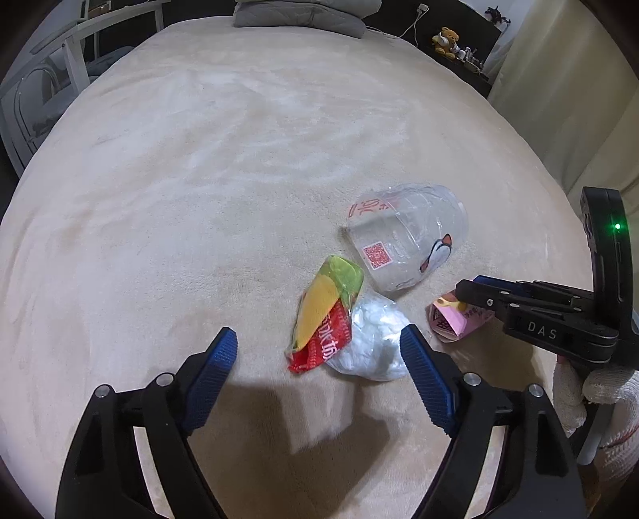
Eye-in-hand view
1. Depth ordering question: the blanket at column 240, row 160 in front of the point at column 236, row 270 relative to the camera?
nope
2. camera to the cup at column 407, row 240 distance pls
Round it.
14 centimeters
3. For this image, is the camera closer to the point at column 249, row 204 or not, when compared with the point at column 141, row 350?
nope
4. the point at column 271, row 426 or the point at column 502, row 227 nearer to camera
the point at column 271, row 426
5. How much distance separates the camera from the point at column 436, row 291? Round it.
20 centimeters
